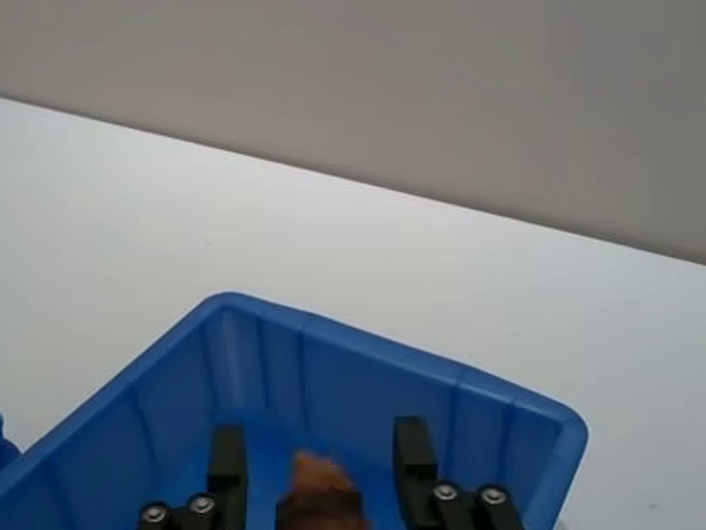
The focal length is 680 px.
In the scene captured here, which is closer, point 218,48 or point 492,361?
point 492,361

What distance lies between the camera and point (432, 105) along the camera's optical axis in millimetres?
518

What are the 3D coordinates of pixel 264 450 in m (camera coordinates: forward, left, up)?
(0.333, 0.044, -0.092)

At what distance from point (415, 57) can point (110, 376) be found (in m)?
0.312

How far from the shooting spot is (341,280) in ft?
1.505

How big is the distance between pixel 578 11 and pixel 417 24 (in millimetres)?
110

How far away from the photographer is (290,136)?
595mm

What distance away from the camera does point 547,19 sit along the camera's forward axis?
44.9 cm

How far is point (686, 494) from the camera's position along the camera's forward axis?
0.322 meters

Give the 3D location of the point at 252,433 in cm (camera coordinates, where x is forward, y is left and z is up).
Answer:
(34.1, 5.1, -8.6)

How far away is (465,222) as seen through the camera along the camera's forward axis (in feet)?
1.684

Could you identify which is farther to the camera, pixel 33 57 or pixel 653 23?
pixel 33 57

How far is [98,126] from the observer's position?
666 mm

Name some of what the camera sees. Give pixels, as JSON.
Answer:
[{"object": "reddish-brown doll", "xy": [319, 527]}]

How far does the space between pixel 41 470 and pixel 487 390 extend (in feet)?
0.569

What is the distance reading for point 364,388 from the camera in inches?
11.84

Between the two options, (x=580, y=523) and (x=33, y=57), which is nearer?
(x=580, y=523)

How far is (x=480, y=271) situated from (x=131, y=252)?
25.1 cm
